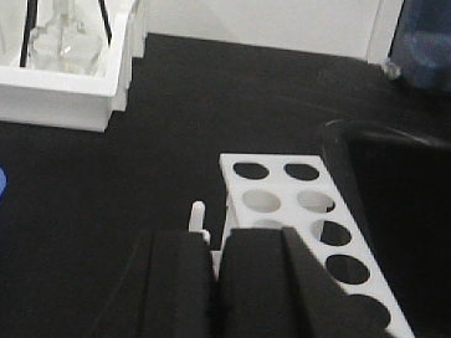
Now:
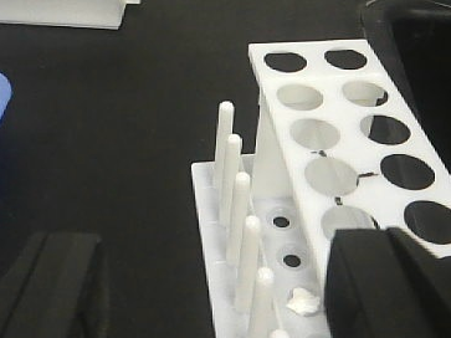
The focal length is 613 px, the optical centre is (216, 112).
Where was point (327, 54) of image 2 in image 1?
[286, 166]
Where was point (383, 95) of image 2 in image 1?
[331, 204]
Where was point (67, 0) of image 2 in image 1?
[61, 105]
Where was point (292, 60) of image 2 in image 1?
[256, 169]
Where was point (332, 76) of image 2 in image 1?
[289, 185]
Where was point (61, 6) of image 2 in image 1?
[55, 110]
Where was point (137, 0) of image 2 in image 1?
[122, 108]
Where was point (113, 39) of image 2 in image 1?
[99, 140]
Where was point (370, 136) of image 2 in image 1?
[319, 237]
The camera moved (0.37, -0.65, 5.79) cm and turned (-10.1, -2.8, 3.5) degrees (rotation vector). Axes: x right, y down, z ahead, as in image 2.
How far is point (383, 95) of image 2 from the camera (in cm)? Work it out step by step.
In image 1: (331, 204)
Lens distortion: small
Corrected for the turn = (331, 204) rotated by (10.1, 2.8, -3.5) degrees = (363, 88)
Shift in x = 363 - 383 = -20 px
Pixels from centre = 363 - 216 = 147 px
Depth = (focal length · move right - pixels from centre · move ahead) / shift = (613 · 0.37 - 147 · 5.79) / (-20) = (226.81 - 851.13) / (-20) = -624.32 / (-20) = 31.2 cm
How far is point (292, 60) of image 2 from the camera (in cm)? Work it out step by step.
In image 1: (256, 169)
Lens distortion: small
Corrected for the turn = (256, 169) rotated by (10.1, 2.8, -3.5) degrees = (286, 57)
Shift in x = 286 - 292 = -6 px, too small to triangulate
Depth by eye ≈ 33.4 cm
